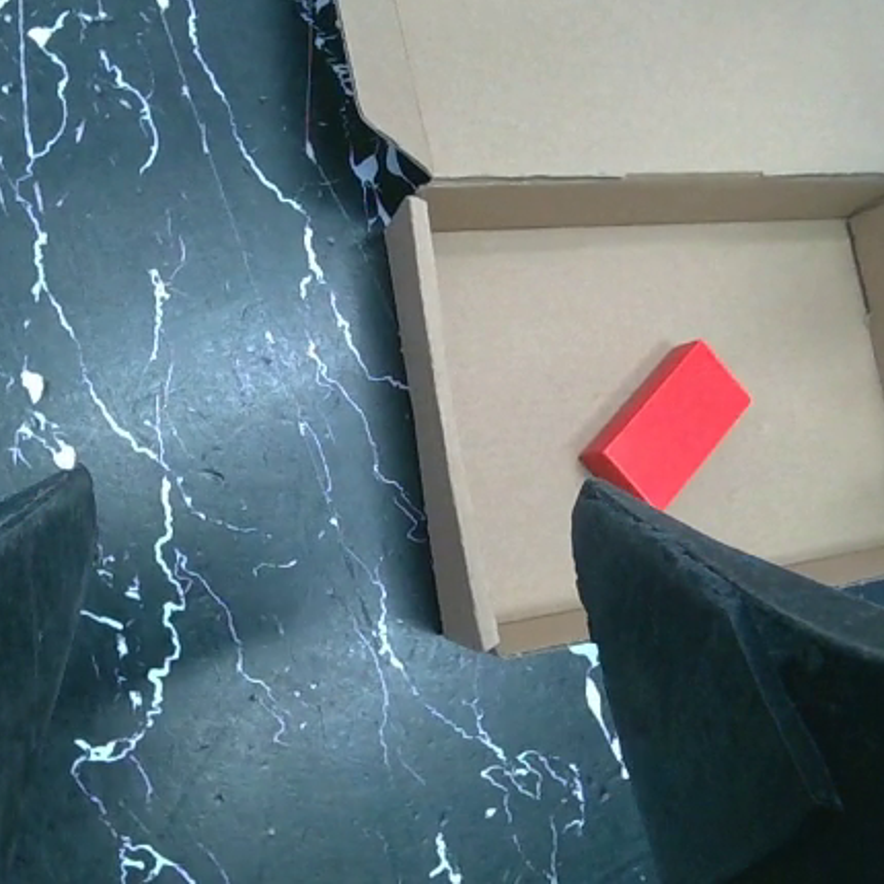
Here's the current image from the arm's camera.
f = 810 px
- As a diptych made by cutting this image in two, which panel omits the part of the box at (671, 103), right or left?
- Left
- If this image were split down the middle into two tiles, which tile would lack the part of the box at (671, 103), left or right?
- Left
